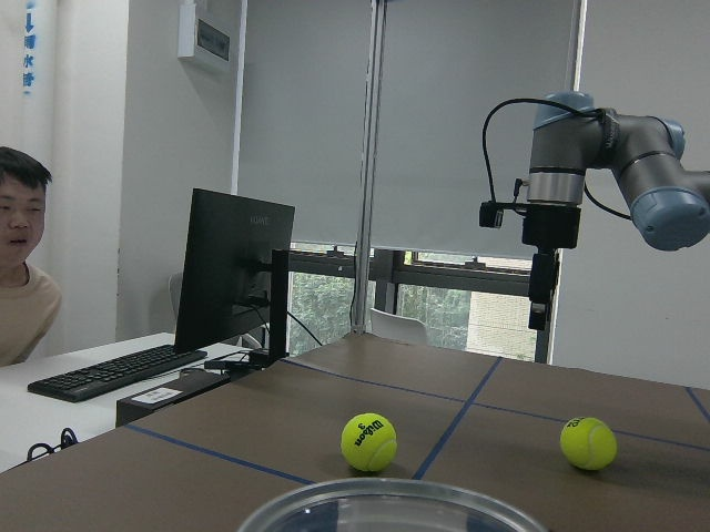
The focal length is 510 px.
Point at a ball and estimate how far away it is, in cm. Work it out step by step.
Pixel: (368, 438)
Opposite edges: (341, 442), (396, 442)
Apparent size = 396 - 341 = 55 px
Actual size: about 6.7 cm
Depth = focal length * actual size / apparent size = 510 * 6.7 / 55 = 62.1 cm
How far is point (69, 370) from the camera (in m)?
1.259
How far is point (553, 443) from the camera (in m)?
0.759
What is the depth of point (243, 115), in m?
2.852
